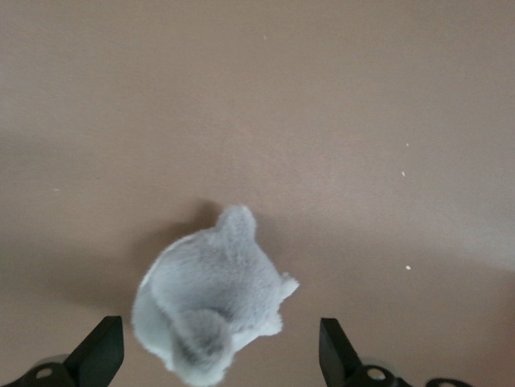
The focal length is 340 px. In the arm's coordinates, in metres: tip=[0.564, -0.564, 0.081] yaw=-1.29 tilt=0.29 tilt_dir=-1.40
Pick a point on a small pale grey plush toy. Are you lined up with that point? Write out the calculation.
Small pale grey plush toy: pixel (210, 297)
Spot straight below the gripper: (221, 336)
Error right in the picture: about 0.000 m
Error up in the picture: about 0.011 m
Picture right, in the arm's axes = (cos(yaw), sin(yaw)) = (cos(-1.29), sin(-1.29)) = (0.277, -0.961)
Picture up, in the arm's axes = (-sin(yaw), cos(yaw)) = (0.961, 0.277)
Move = error right * picture right + error up * picture up = 0.000 * (0.277, -0.961) + 0.011 * (0.961, 0.277) = (0.011, 0.003) m
Target = tip + move = (0.564, -0.564) + (0.011, 0.003) = (0.575, -0.561) m
Length of the move = sqrt(0.011^2 + 0.003^2) = 0.011 m
Lined up (within 0.02 m)? 0.011 < 0.02, so yes
